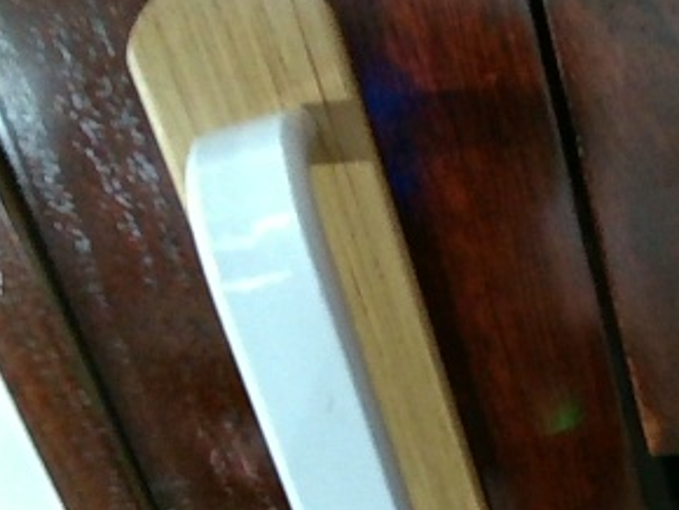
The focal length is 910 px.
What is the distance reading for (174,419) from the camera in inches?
6.05

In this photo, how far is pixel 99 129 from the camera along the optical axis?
0.476 ft

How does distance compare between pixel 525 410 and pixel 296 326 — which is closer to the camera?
pixel 296 326

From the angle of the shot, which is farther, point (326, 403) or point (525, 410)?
point (525, 410)

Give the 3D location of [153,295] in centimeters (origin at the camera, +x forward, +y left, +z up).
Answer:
(15.0, 2.8, -0.7)

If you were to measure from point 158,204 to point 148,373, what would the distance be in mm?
27

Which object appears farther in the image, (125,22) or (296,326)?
(125,22)

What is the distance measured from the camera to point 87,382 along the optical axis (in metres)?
0.153

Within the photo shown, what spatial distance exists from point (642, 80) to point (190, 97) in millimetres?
66

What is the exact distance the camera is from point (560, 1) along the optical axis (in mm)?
133

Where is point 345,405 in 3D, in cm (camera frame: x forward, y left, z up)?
(11.3, -0.1, -1.9)

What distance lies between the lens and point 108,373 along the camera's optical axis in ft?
0.503

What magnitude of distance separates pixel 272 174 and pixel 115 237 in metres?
0.044

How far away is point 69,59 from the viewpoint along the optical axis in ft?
0.470

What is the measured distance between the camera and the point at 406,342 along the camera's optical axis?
13.9 cm

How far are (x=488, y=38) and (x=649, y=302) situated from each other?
1.88 inches

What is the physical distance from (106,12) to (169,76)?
0.012m

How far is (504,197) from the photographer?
0.458ft

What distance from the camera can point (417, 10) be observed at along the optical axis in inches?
5.35

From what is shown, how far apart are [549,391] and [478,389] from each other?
0.46 inches

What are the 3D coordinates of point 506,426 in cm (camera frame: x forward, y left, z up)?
(14.4, -2.7, -2.8)
